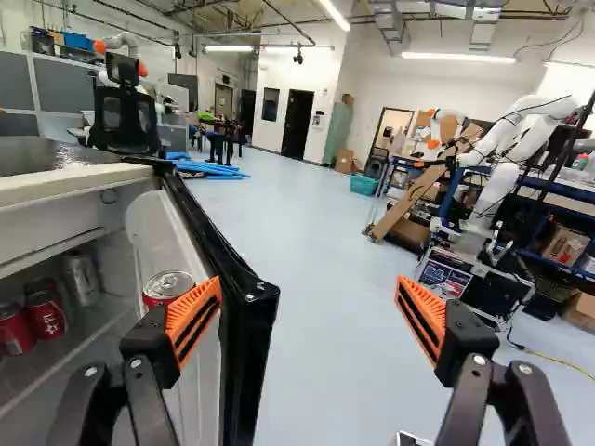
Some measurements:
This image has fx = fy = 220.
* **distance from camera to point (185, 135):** 356 centimetres
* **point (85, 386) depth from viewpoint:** 9 centimetres
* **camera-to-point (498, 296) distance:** 127 centimetres
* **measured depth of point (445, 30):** 518 centimetres
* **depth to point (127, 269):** 58 centimetres
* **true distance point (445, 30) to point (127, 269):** 775 centimetres
